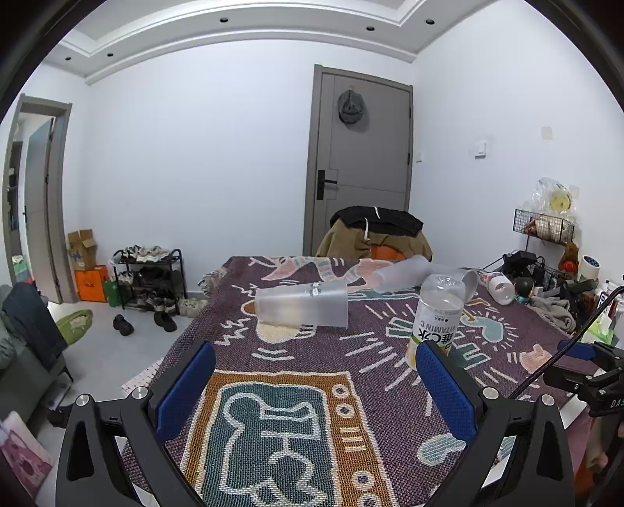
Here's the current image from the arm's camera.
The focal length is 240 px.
Not the length, the width: how wide is the frosted plastic cup seen at (319, 303)?
A. 0.015 meters
B. 0.066 meters
C. 0.031 meters
B.
what length is the frosted plastic cup seen at (319, 303)
A. 0.089 meters
B. 0.261 meters
C. 0.152 meters
D. 0.052 meters
C.
